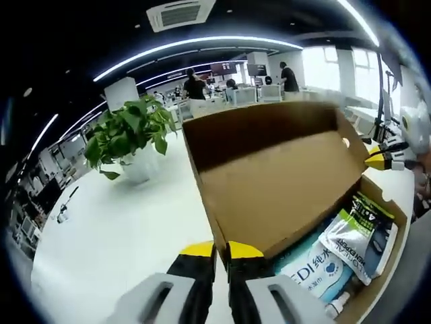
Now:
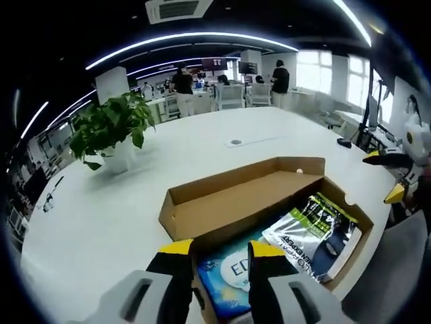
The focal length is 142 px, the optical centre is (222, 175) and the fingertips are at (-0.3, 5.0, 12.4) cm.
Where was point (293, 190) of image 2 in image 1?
[341, 193]
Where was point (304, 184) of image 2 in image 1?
[349, 185]
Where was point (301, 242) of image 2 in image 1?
[353, 243]
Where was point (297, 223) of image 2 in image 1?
[346, 224]
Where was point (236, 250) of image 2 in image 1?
[295, 258]
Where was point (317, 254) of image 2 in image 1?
[367, 253]
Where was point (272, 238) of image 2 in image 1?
[327, 242]
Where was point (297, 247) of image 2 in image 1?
[351, 249]
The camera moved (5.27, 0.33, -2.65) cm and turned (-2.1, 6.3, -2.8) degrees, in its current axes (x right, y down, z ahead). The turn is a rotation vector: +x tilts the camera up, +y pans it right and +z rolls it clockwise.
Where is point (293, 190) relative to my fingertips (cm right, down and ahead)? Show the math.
Same point in image 1: (341, 193)
Lens distortion: too large to triangulate
Estimated depth ≈ 22.0 cm
Right of the camera ≈ 12.1 cm
Down from the camera ≈ 2.5 cm
From the fingertips = (right, down, depth) - fingertips = (12.1, 2.5, 22.0) - (-0.3, 5.0, 12.4) = (12.4, -2.5, 9.6) cm
If I closed now, would that point be between the fingertips? no
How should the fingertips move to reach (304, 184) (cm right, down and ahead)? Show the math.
Same point in image 1: (349, 185)
Lens distortion: too large to triangulate
Estimated depth ≈ 22.6 cm
Right of the camera ≈ 14.9 cm
Down from the camera ≈ 1.6 cm
From the fingertips = (right, down, depth) - fingertips = (14.9, 1.6, 22.6) - (-0.3, 5.0, 12.4) = (15.2, -3.4, 10.2) cm
If I closed now, would that point be between the fingertips? no
